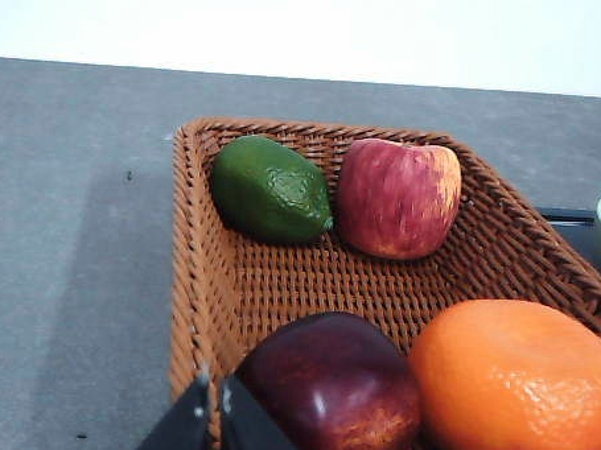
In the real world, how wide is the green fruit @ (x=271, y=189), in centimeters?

Looks like 8.0 cm.

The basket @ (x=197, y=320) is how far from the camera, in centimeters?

It's about 22.3 cm away.

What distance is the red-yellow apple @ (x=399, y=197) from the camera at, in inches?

Roughly 13.0 in from the viewpoint.

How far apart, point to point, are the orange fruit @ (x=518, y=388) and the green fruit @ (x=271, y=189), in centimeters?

Around 17.8 cm.

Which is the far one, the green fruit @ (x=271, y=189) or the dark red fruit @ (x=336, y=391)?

The green fruit is further away.

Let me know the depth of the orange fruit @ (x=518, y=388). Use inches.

Roughly 8.1 in.

